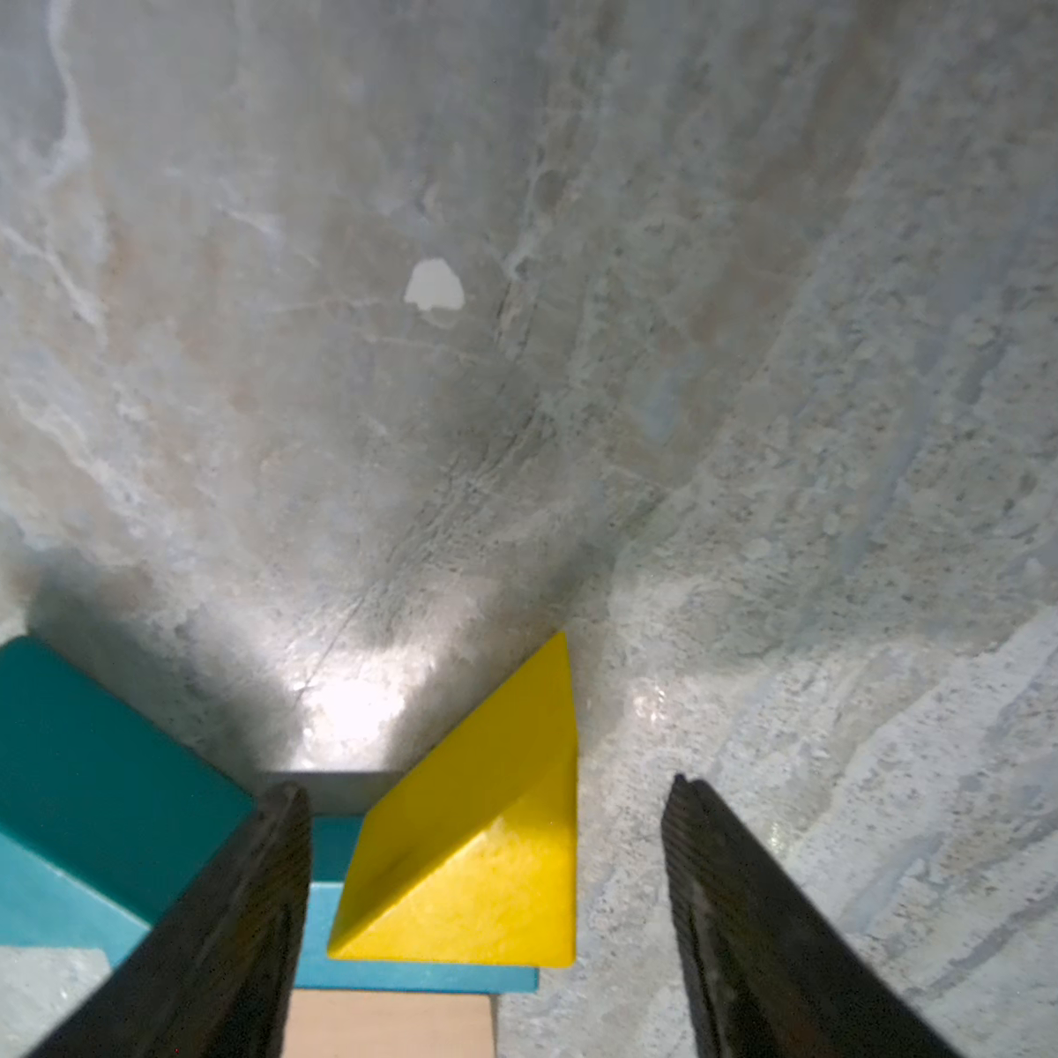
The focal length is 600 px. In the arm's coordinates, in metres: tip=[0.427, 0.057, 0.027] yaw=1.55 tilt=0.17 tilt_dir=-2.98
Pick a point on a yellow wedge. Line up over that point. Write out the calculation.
Yellow wedge: at (468, 843)
Spot straight below the gripper: (480, 862)
Error right in the image ~ -0.001 m
Error up in the image ~ 0.010 m
Image right, in the arm's axes = (cos(yaw), sin(yaw)) = (cos(1.55), sin(1.55)) = (0.021, 1.000)
Image up, in the arm's axes = (-sin(yaw), cos(yaw)) = (-1.000, 0.021)
Move = error right * image right + error up * image up = -0.001 * (0.021, 1.000) + 0.010 * (-1.000, 0.021) = (-0.010, -0.001) m
Target = tip + move = (0.427, 0.057) + (-0.010, -0.001) = (0.417, 0.056) m
Distance to move = sqrt((-0.010)**2 + (-0.001)**2) = 0.010 m
Lined up already (within 0.02 m)? 0.010 < 0.02, so yes
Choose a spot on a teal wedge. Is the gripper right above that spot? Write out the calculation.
Teal wedge: at (47, 787)
Spot straight below the gripper: (480, 862)
Error right in the image ~ -0.068 m
Error up in the image ~ 0.012 m
Image right, in the arm's axes = (cos(yaw), sin(yaw)) = (cos(1.55), sin(1.55)) = (0.021, 1.000)
Image up, in the arm's axes = (-sin(yaw), cos(yaw)) = (-1.000, 0.021)
Move = error right * image right + error up * image up = -0.068 * (0.021, 1.000) + 0.012 * (-1.000, 0.021) = (-0.013, -0.068) m
Target = tip + move = (0.427, 0.057) + (-0.013, -0.068) = (0.414, -0.011) m
Distance to move = sqrt((-0.013)**2 + (-0.068)**2) = 0.069 m
Lined up (within 0.02 m)? 0.069 >= 0.02, so no
